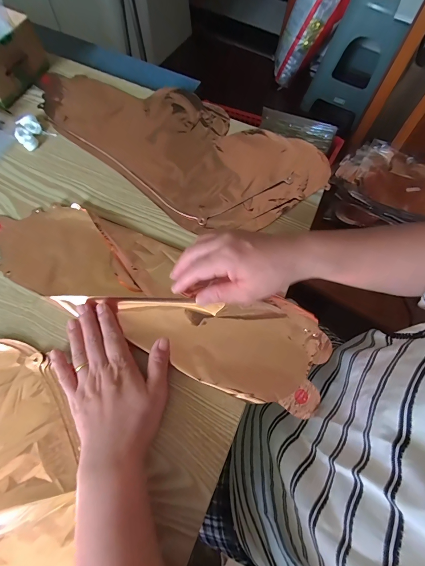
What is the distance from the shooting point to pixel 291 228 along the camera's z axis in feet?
1.284

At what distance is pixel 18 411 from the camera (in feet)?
0.950

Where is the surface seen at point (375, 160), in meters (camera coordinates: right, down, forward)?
(0.465, -0.352, 0.789)

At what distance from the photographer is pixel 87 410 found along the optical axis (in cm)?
26.1

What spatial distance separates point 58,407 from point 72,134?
40.7cm

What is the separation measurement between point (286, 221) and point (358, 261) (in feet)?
0.451

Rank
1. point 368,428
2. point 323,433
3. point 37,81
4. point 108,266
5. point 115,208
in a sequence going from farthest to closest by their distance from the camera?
point 37,81 > point 115,208 > point 108,266 > point 323,433 > point 368,428

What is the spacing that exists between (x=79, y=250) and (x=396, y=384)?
375 millimetres

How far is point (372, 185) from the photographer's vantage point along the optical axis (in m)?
0.710

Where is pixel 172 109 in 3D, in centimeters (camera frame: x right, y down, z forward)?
(-6.8, -29.2, 46.5)

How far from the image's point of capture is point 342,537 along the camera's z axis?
19.4cm

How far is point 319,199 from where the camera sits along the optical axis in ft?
1.370

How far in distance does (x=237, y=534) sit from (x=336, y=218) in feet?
2.381

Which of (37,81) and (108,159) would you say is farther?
(37,81)

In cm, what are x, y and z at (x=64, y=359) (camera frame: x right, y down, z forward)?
(-16.3, 8.4, 30.3)

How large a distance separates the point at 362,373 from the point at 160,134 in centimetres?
44.1

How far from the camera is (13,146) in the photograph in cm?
42.4

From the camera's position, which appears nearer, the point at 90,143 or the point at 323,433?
the point at 323,433

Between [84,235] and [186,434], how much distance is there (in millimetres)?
275

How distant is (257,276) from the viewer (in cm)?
26.6

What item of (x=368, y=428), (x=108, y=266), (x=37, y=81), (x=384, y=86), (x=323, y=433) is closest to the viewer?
(x=368, y=428)

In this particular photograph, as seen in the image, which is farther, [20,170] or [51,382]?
[20,170]

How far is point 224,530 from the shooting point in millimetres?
408
